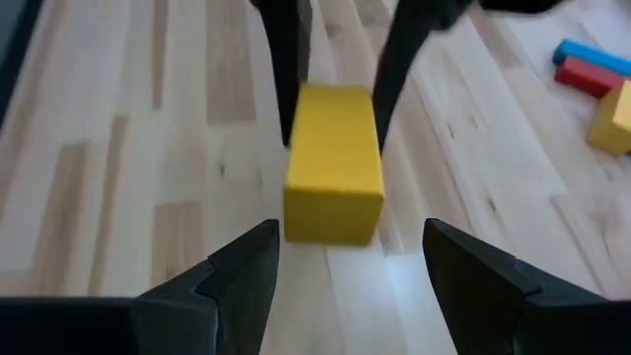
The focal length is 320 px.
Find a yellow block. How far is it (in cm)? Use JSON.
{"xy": [333, 182], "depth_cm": 9.0}
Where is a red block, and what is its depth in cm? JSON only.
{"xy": [584, 75], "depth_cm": 32.2}
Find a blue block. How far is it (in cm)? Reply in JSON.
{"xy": [570, 48], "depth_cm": 33.8}
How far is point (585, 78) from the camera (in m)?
0.322
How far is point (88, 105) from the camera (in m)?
0.306
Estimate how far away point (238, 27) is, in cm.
36.3
